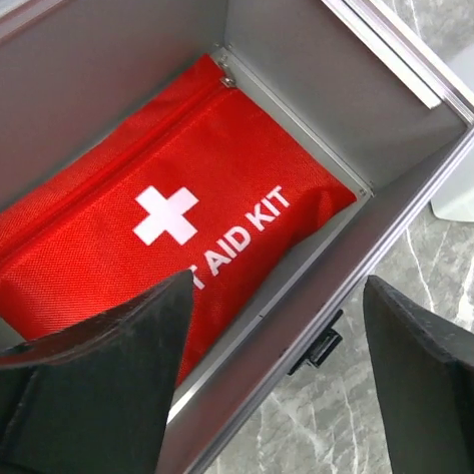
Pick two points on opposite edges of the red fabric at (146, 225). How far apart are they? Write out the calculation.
True size ~ 12.5 cm
Opposite edges: (78, 160), (236, 312)
Apparent size = sqrt((236 - 78)**2 + (312 - 160)**2) = 219 px
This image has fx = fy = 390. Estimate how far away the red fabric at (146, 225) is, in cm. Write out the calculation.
Depth = focal length * true size / apparent size = 390 * 12.5 / 219 = 22.3 cm
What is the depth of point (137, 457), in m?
0.097
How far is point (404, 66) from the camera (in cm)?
17.8
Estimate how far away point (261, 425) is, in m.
0.236
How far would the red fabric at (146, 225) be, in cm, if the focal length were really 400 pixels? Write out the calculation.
Depth = focal length * true size / apparent size = 400 * 12.5 / 219 = 22.8 cm
